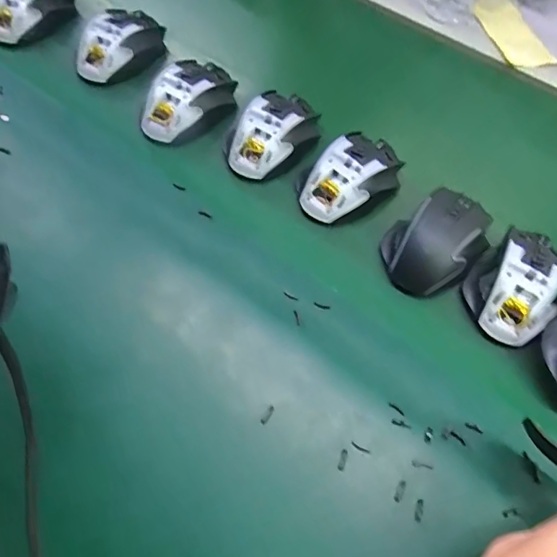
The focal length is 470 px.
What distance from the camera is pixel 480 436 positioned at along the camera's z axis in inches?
13.42

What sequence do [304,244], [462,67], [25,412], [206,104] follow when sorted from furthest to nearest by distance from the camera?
[462,67]
[206,104]
[304,244]
[25,412]

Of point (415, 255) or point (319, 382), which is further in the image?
point (415, 255)

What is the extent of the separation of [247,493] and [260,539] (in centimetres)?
2.8

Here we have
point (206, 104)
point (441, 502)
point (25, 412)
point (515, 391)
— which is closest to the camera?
point (25, 412)

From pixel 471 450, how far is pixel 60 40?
589 mm

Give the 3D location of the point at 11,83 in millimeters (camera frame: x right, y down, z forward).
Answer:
(-303, -222, 538)

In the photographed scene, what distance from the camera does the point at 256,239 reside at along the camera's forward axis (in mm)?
423

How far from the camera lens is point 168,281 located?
0.406 m

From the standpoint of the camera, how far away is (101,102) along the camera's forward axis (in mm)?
518

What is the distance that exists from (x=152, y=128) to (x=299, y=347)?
0.876 ft

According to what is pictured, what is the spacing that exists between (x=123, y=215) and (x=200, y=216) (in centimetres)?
7.5

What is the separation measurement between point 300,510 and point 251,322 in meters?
0.140

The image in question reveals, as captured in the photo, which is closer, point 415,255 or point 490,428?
point 490,428

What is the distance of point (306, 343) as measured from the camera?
369 millimetres

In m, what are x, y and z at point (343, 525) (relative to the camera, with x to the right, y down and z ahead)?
(0.042, 0.160, 0.306)

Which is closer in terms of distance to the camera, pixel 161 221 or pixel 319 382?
pixel 319 382

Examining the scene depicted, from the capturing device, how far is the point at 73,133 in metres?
0.493

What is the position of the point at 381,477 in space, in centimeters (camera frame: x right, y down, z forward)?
(7.0, 13.5, 32.0)

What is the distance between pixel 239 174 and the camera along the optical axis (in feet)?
1.483

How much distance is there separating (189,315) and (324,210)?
0.154 metres

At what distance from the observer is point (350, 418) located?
34.0cm

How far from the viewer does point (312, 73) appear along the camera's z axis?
0.914 meters
